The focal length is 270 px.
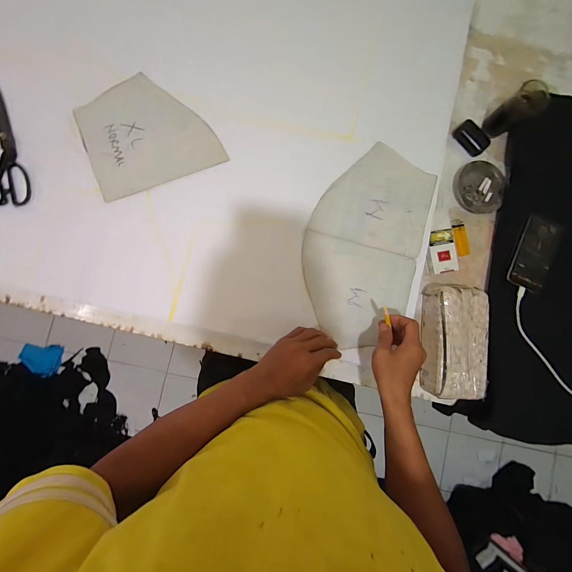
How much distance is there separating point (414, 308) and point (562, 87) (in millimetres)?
654

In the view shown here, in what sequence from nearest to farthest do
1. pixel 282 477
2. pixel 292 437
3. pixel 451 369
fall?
pixel 282 477
pixel 292 437
pixel 451 369

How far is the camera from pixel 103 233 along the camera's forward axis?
532 millimetres

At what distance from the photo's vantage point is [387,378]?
41.3 cm

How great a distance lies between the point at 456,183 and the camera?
1.903 ft

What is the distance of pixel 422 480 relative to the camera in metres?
0.373

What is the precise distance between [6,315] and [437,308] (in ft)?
6.061

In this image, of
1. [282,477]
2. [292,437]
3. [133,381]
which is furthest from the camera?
[133,381]

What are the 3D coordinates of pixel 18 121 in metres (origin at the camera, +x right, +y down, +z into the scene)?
(-0.527, -0.324, 0.523)

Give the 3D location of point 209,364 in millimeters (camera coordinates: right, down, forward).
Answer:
(-193, 198, 669)

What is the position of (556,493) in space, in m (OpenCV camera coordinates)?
(1.413, 1.087, 1.390)

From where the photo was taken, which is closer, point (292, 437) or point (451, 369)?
point (292, 437)

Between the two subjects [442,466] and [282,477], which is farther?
[442,466]

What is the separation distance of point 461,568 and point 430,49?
879mm

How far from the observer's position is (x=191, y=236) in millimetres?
521

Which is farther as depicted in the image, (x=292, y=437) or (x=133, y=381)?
(x=133, y=381)

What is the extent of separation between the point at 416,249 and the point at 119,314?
61.6 cm

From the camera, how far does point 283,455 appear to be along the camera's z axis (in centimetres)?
31.8

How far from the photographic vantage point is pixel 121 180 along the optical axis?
1.711 feet

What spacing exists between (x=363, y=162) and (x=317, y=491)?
55.3 centimetres

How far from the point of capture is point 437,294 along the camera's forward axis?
1.709ft

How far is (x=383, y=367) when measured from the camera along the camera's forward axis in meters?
0.421

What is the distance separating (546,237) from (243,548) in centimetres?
73.6
